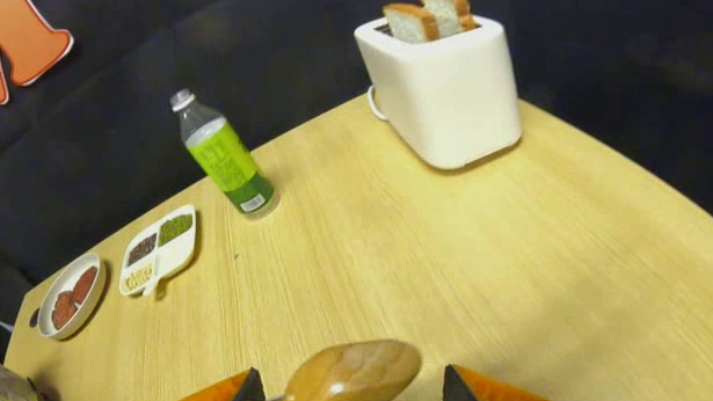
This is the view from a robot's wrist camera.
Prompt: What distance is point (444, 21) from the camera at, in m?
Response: about 0.347 m

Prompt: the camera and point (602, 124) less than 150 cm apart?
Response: yes

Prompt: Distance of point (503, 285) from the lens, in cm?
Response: about 27.9 cm

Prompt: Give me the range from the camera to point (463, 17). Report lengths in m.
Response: about 0.316 m

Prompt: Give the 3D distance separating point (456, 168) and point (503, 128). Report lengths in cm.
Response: about 7.3 cm

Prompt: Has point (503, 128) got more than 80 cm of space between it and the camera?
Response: no

